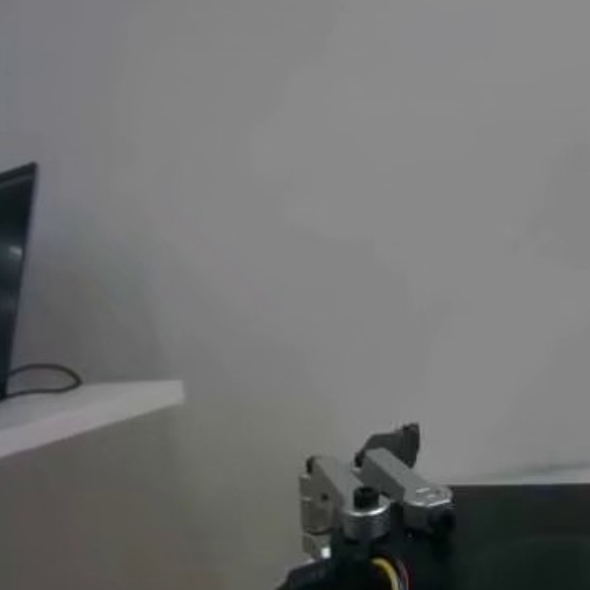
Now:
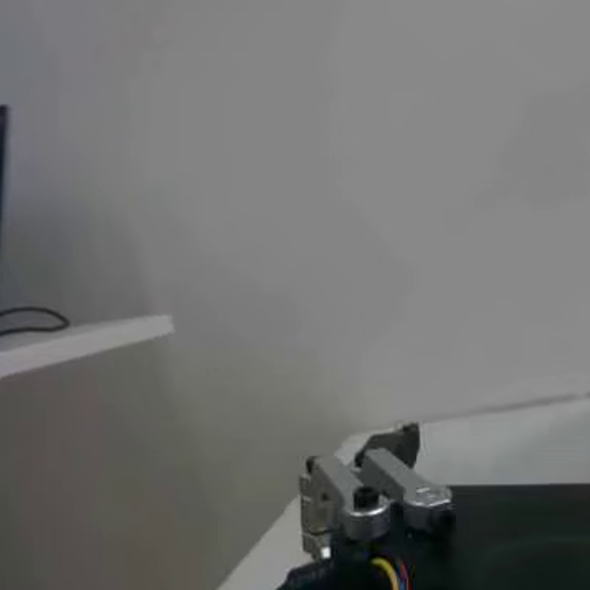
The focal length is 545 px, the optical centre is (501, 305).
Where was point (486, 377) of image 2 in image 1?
[498, 440]
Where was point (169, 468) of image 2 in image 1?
[171, 525]
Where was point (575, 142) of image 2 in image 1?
out of view
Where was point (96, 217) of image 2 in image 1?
[114, 270]
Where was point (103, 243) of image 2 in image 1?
[119, 296]
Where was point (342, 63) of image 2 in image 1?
[363, 127]
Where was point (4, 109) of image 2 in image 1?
[33, 167]
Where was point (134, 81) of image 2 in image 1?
[159, 140]
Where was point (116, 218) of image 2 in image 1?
[133, 272]
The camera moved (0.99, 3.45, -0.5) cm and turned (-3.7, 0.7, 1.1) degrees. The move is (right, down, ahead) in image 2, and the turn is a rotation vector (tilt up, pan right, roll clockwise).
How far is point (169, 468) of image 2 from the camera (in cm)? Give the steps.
Match in image 1: (171, 525)
Lens distortion: small
Corrected for the turn = (171, 525) rotated by (3.7, -0.7, -1.1) degrees = (174, 493)
Disparity in y = 493 - 468 = 25 px
Pixels from centre = 493 - 305 = 188 px
Depth = (focal length * move down - pixels from centre * move ahead) / disparity = (545 * 3.45 - 188 * (-0.5)) / 25 = (1880.25 - (-94)) / 25 = 1974.25 / 25 = 79.0 cm
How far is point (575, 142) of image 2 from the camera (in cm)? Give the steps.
Match in image 1: out of view, so can't triangulate
Estimated depth ≈ 64.7 cm
